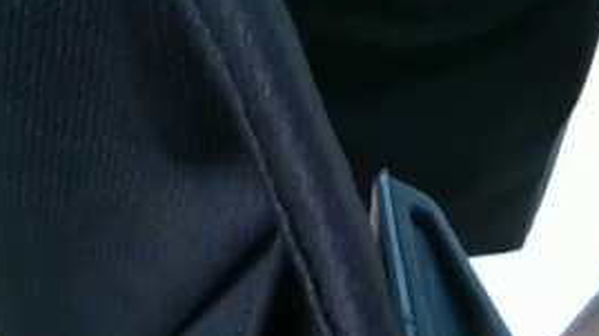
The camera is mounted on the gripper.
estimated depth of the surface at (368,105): 64 centimeters
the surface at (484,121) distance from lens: 61 centimeters
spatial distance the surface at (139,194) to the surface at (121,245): 1 centimeter
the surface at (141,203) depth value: 11 centimeters
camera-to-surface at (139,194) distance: 11 centimeters
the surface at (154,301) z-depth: 12 centimeters
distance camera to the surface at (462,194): 66 centimeters
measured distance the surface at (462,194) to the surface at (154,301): 56 centimeters
